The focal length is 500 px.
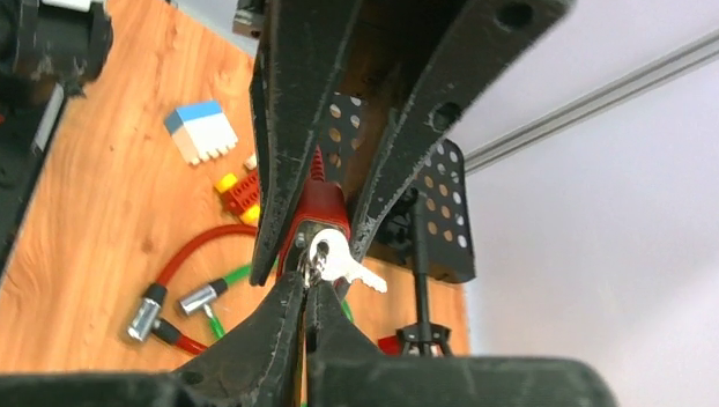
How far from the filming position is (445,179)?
906 mm

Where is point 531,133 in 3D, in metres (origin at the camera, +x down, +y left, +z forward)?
(-0.130, -0.321, 0.962)

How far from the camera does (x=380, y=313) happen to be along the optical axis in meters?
0.73

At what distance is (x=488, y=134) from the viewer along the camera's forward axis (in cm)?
98.5

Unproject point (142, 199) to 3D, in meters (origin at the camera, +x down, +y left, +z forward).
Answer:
(-0.004, 0.233, 0.518)

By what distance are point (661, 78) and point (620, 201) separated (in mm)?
213

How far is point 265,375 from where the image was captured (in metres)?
0.08

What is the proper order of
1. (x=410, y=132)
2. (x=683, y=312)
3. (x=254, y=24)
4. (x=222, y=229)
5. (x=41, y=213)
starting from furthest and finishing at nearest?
(x=683, y=312)
(x=222, y=229)
(x=41, y=213)
(x=254, y=24)
(x=410, y=132)

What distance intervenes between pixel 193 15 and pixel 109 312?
484 millimetres

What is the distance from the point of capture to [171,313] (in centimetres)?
49.2

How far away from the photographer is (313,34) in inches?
4.55

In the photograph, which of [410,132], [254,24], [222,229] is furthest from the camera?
[222,229]

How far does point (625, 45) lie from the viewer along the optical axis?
0.81 m

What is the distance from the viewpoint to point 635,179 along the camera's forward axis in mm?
810

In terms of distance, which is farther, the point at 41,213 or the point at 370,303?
the point at 370,303

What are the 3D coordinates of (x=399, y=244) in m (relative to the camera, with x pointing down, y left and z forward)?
(0.063, -0.059, 0.754)

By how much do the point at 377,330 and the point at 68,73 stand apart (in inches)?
19.84

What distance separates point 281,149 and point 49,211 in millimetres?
410

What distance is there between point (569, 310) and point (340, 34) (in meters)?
0.79

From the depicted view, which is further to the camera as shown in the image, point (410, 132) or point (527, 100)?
point (527, 100)

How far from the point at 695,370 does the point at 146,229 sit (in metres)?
0.70

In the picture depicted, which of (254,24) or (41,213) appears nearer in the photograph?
(254,24)

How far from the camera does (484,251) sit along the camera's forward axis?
3.121 feet
